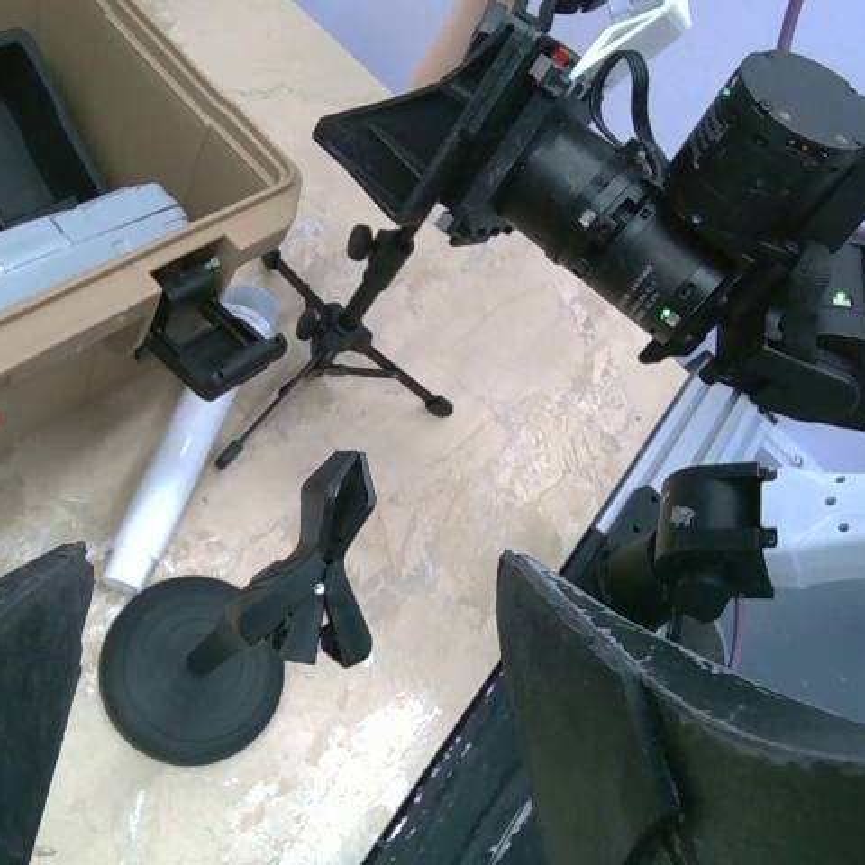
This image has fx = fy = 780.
The lateral offset of the small knob at (359, 244) from the gripper fingertips is 0.9 inches right.
